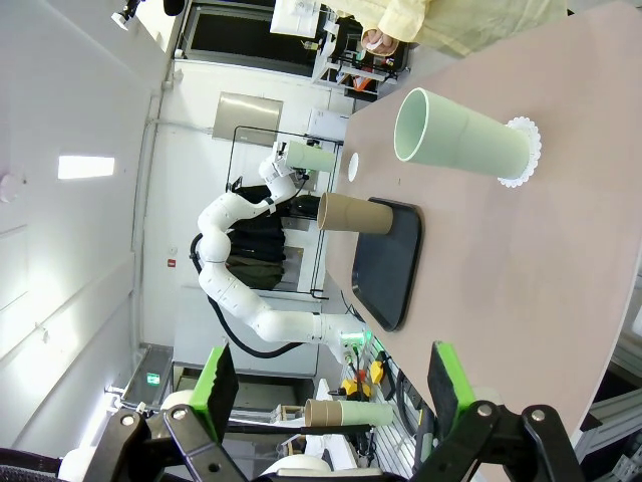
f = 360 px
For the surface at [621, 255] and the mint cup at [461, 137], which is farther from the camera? the mint cup at [461, 137]
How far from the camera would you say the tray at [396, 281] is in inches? 29.2 inches
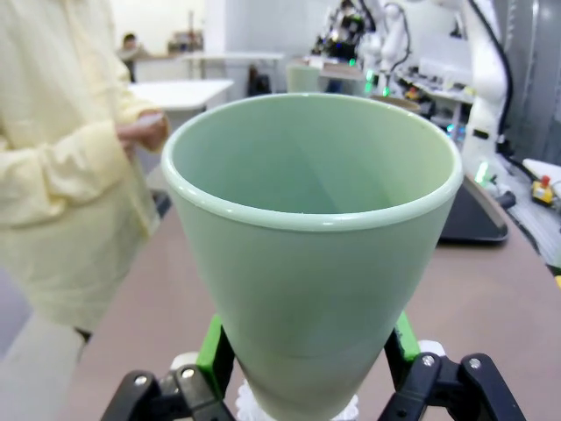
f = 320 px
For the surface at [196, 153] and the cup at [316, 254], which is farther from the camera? the surface at [196, 153]
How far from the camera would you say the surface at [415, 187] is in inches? 4.0 inches
